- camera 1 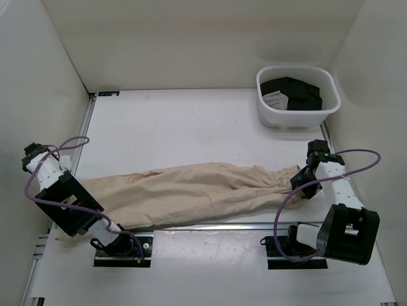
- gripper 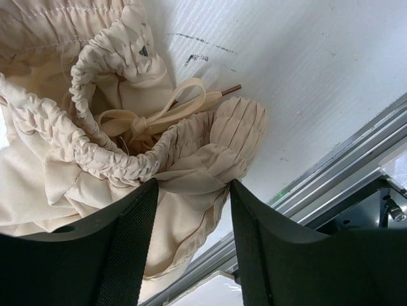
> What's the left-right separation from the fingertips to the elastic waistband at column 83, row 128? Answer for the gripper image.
Left by 0.06 m
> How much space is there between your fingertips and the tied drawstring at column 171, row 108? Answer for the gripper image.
0.05 m
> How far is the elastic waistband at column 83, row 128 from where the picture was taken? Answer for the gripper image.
0.13 m
